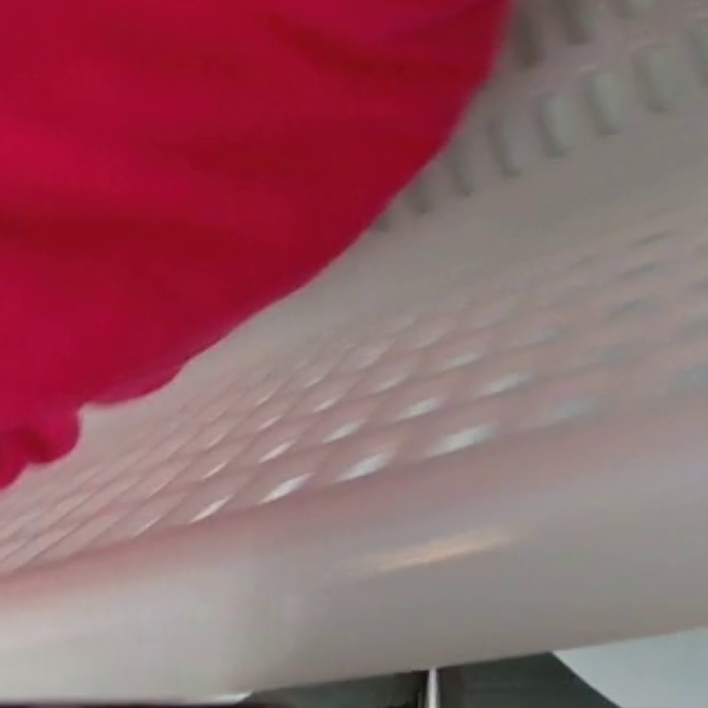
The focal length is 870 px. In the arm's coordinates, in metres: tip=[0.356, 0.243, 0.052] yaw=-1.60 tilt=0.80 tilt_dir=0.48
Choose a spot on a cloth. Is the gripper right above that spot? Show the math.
Cloth: pixel (34, 153)
Where the gripper would land: (432, 557)
Offset right in the picture ≈ -0.037 m
Offset up in the picture ≈ 0.064 m
Picture right, in the arm's axes = (cos(yaw), sin(yaw)) = (cos(-1.60), sin(-1.60)) = (-0.029, -1.000)
Picture up, in the arm's axes = (-sin(yaw), cos(yaw)) = (1.000, -0.029)
Move = offset right * picture right + offset up * picture up = -0.037 * (-0.029, -1.000) + 0.064 * (1.000, -0.029) = (0.065, 0.035) m
New position = tip + move = (0.356, 0.243) + (0.065, 0.035) = (0.421, 0.278) m
Distance to move = sqrt(0.065^2 + 0.035^2) = 0.074 m
Lined up (within 0.02 m)? 0.074 >= 0.02, so no
